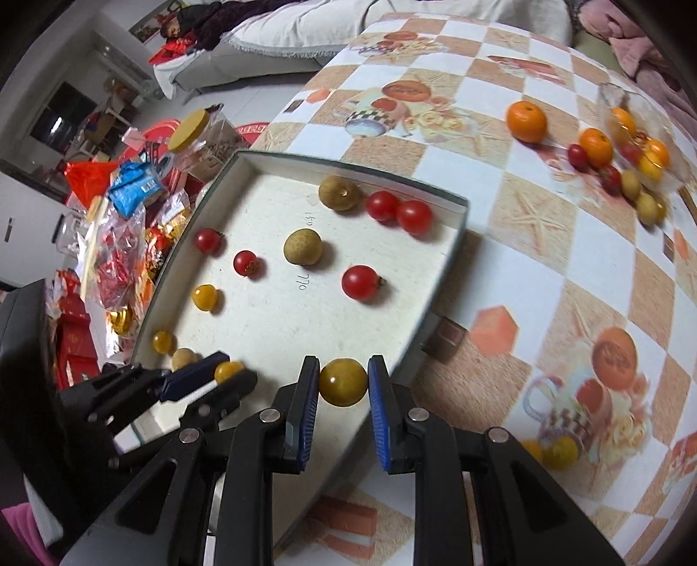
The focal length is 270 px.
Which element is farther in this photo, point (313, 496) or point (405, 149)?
point (405, 149)

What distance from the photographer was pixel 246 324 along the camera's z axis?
0.638ft

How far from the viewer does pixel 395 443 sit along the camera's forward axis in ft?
0.220

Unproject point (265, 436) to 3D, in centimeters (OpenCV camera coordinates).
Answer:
(-2.2, 4.1, 6.9)

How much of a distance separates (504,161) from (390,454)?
213 mm

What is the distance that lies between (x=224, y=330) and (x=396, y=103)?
0.264 metres

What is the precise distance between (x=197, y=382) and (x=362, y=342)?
0.113 metres

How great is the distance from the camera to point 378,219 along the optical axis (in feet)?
0.566

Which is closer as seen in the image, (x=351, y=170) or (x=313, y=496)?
(x=313, y=496)

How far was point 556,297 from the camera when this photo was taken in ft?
0.434

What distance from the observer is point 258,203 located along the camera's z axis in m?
0.224

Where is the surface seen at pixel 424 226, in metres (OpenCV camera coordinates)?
(0.050, -0.044, 0.154)

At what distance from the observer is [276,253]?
0.201 meters

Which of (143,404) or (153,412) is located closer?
(143,404)

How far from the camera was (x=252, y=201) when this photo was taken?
0.745ft

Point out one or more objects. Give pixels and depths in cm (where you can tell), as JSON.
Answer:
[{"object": "glass bowl", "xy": [641, 135]}, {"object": "yellow tomato", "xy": [343, 382], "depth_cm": 11.1}]

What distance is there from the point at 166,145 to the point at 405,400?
0.773 m

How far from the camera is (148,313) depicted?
20.2 cm
